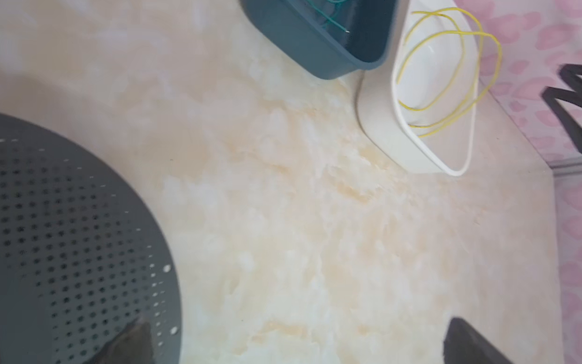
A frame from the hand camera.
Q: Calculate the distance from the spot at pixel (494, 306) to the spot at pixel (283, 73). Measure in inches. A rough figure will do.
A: 19 inches.
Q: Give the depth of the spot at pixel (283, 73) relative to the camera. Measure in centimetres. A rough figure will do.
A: 32 centimetres.
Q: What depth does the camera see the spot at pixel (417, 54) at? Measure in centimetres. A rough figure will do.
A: 48 centimetres.
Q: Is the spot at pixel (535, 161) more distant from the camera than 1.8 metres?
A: No.
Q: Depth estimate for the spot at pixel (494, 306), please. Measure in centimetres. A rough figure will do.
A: 52 centimetres.
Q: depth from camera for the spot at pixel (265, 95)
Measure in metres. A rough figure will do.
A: 0.30 metres.
